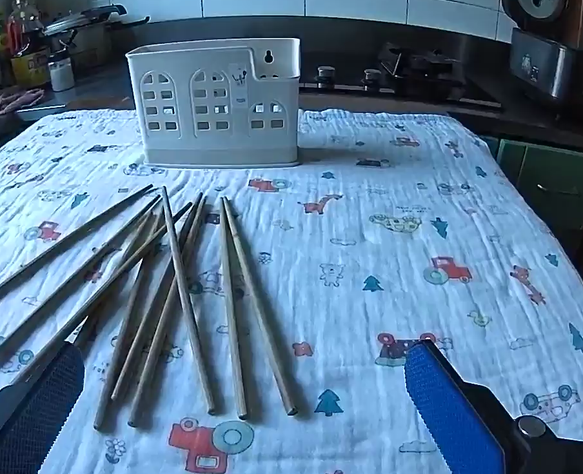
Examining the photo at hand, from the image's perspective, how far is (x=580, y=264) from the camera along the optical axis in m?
0.94

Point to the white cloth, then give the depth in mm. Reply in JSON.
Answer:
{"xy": [404, 246], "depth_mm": 342}

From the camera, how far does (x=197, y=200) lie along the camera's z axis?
14.94 inches

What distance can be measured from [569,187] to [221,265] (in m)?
0.89

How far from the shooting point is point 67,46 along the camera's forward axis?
2.719 ft

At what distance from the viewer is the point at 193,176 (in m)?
0.44

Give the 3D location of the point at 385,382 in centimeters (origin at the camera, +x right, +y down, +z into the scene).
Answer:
(6.0, 8.8, 22.9)

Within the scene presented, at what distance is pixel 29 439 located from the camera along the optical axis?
0.07 m

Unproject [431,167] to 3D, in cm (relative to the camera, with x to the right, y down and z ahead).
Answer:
(18.0, -8.7, 48.0)

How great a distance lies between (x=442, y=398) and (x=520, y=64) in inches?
43.77

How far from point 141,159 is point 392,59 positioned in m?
0.76

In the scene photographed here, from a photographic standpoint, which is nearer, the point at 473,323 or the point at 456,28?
the point at 473,323

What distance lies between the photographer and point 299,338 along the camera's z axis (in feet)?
0.84

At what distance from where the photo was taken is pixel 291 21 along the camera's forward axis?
1.10 metres

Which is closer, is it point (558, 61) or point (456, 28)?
point (558, 61)

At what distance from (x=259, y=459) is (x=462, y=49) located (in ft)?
4.31

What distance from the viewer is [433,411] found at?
0.09 metres

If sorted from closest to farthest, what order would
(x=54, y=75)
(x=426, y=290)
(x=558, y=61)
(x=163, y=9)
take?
1. (x=426, y=290)
2. (x=558, y=61)
3. (x=54, y=75)
4. (x=163, y=9)
